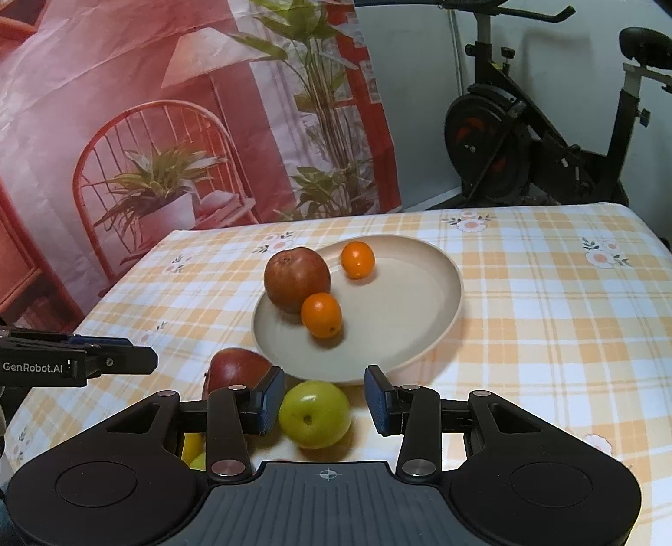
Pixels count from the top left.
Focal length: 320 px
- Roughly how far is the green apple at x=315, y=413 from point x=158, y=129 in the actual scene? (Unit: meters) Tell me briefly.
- ~0.707 m
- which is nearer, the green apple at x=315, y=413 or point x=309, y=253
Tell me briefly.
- Closer: the green apple at x=315, y=413
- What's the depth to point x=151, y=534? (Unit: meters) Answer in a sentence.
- Point x=151, y=534 sits about 0.031 m away.
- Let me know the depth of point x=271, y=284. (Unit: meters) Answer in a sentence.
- It's roughly 0.303 m from the lens.
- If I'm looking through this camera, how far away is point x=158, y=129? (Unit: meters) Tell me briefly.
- Roughly 0.602 m.
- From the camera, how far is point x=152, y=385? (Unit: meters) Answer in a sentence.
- Point x=152, y=385 sits about 0.293 m away.
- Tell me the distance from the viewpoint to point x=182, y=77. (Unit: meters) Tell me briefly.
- Close to 0.586 m.
